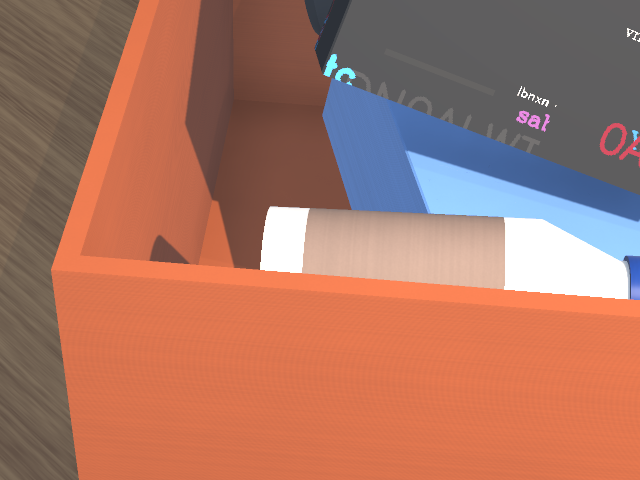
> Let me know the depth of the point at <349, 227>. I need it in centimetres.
Looks like 49.9 cm.
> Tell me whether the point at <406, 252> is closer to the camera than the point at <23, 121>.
Yes
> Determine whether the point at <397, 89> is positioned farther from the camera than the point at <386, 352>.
Yes
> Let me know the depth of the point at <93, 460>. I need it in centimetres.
The camera is 51.0 cm from the point at <93, 460>.
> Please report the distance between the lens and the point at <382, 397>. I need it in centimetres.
Depth: 47.4 cm.
